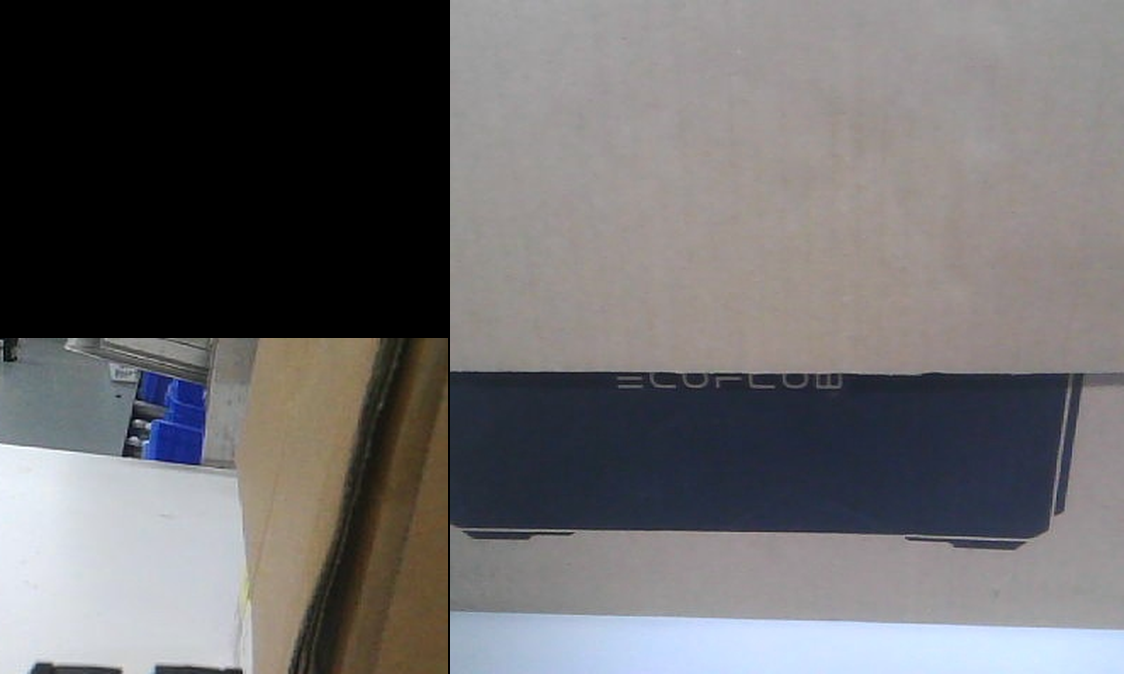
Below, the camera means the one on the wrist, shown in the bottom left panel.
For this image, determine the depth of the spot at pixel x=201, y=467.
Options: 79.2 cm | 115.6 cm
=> 79.2 cm
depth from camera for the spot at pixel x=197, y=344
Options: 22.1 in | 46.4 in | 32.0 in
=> 32.0 in
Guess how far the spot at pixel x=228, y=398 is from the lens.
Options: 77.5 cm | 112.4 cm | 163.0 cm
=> 77.5 cm
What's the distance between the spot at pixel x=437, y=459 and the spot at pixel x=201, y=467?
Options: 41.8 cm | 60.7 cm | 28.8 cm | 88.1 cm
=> 60.7 cm
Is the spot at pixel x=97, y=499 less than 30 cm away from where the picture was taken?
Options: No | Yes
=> No
